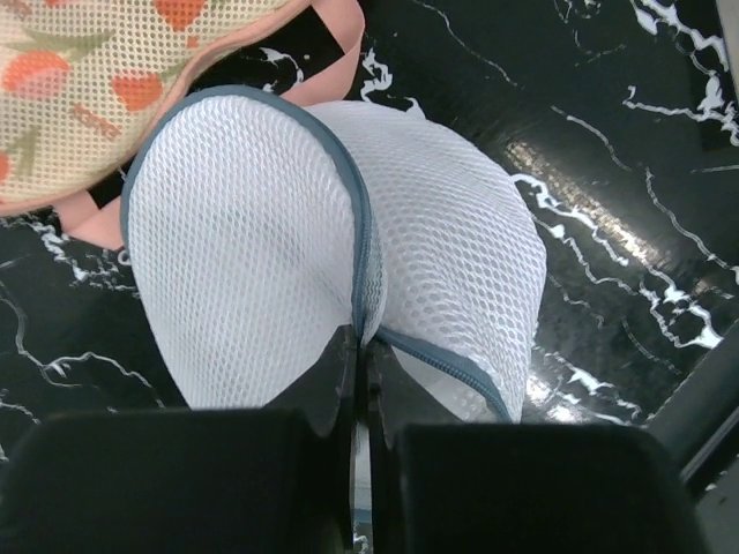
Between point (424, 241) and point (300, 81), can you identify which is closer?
point (424, 241)

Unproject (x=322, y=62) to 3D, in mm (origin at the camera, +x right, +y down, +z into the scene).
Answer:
(-27, -120, 245)

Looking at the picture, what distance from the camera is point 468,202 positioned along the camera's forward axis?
0.159m

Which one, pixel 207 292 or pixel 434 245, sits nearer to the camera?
pixel 434 245

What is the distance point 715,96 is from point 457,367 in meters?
0.237

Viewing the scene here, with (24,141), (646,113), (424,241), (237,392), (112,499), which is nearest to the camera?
(112,499)

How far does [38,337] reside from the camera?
241 mm

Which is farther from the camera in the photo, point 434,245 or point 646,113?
point 646,113

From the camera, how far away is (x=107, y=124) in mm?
215

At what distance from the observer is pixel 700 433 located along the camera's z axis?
0.776ft

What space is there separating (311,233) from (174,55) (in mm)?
135

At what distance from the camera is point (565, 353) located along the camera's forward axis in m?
0.236

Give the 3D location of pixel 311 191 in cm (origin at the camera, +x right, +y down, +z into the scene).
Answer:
(-1.9, -2.9, 14.5)

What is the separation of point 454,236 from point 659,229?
15.7 centimetres

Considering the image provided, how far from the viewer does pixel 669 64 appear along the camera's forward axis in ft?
0.795

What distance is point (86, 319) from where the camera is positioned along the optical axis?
0.241 metres

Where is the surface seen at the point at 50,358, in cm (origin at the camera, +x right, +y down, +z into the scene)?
(-17.4, 4.2, 24.1)

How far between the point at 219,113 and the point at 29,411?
0.199 m

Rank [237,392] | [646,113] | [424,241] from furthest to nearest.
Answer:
[646,113] → [237,392] → [424,241]

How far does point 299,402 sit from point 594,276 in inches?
8.14

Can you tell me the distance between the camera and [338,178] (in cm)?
13.8

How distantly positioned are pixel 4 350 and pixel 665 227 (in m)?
0.363

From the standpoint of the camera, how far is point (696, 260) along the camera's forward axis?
23.7 cm
